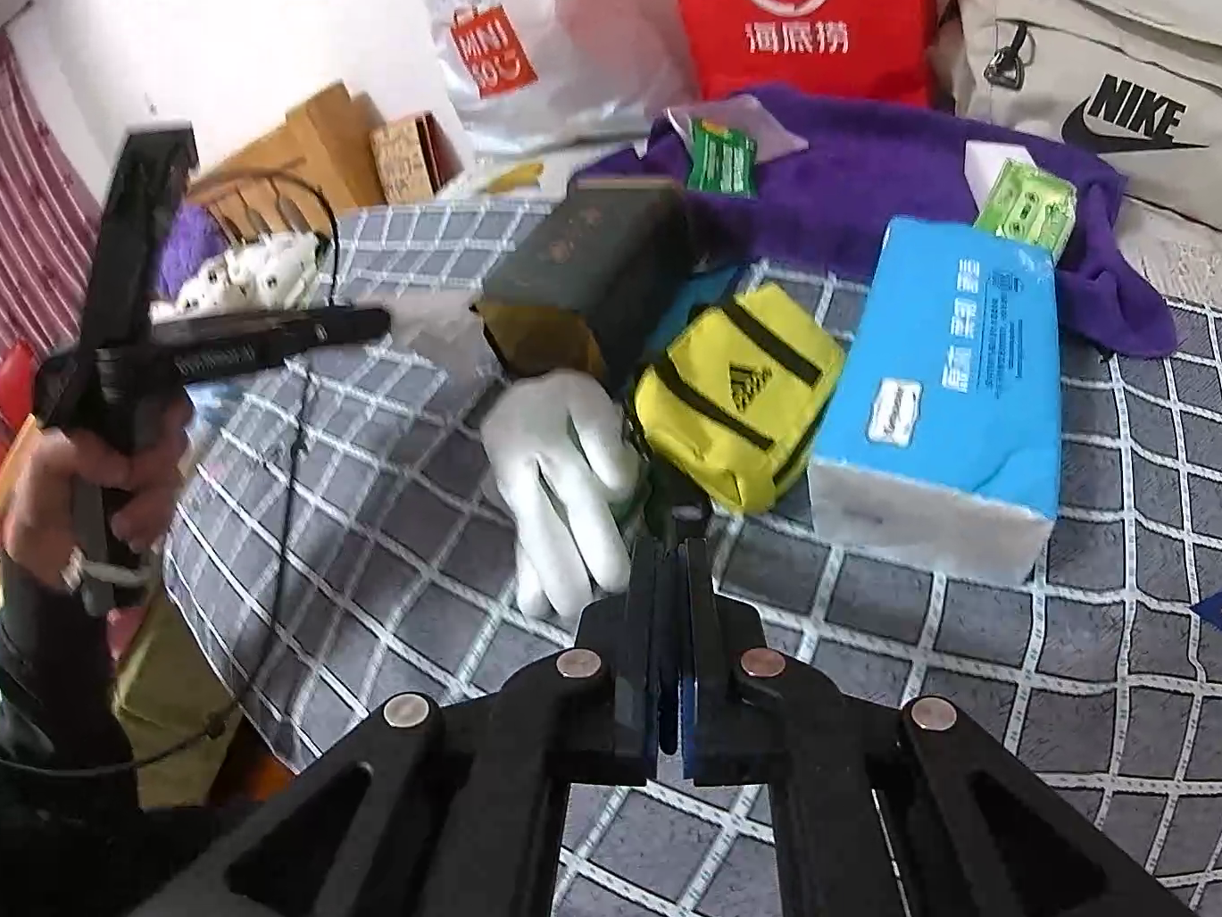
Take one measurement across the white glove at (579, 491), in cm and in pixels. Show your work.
True size ≈ 5.4 cm
Endpoints: (509, 507), (638, 478)
Apparent size = √((638 - 509)² + (507 - 478)²) = 132 px
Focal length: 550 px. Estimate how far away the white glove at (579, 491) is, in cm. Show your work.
Distance from the camera = focal length × true size / apparent size = 550 × 5.4 / 132 = 22.5 cm
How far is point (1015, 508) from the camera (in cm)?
14.5
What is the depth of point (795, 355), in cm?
24.7
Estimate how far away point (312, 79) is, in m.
0.778
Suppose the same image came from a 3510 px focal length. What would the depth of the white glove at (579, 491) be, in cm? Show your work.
Distance from the camera = focal length × true size / apparent size = 3510 × 5.4 / 132 = 143.6 cm
